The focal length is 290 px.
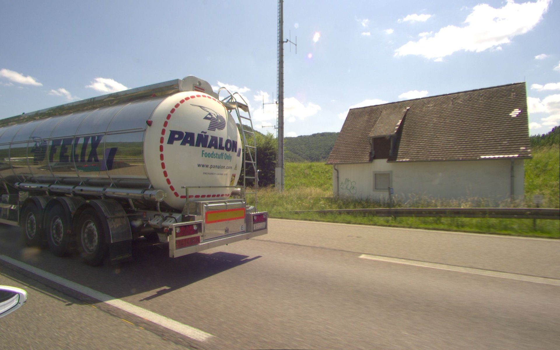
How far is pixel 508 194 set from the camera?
13.9m

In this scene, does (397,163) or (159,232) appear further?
(397,163)

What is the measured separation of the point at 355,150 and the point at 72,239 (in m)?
16.4

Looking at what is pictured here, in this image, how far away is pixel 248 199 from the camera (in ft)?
19.1

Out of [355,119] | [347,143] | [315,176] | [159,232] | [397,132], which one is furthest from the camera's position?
[315,176]

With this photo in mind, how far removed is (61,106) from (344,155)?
50.4ft

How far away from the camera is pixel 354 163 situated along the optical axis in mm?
18112

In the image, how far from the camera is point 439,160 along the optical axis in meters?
15.3

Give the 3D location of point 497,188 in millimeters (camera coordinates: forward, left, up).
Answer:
(14193, -10752, -380)

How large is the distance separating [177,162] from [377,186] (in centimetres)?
1536

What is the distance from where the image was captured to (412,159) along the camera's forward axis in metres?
16.2

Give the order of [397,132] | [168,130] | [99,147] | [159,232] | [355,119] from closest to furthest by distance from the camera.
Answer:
[168,130], [99,147], [159,232], [397,132], [355,119]

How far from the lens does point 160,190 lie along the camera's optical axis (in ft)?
17.5

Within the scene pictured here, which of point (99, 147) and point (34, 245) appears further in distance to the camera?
point (34, 245)

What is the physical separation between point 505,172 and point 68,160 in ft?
56.9

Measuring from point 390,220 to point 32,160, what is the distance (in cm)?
1079

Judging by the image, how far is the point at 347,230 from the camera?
9416 mm

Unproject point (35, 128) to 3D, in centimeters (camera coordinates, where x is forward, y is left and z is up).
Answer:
(725, 619, 125)

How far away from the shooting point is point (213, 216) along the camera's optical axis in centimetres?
451

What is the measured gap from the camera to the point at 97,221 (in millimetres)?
5054

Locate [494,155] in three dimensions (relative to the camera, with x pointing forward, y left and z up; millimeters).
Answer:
(13945, -10423, 1138)

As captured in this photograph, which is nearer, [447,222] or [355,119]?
[447,222]

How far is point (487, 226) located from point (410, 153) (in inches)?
322
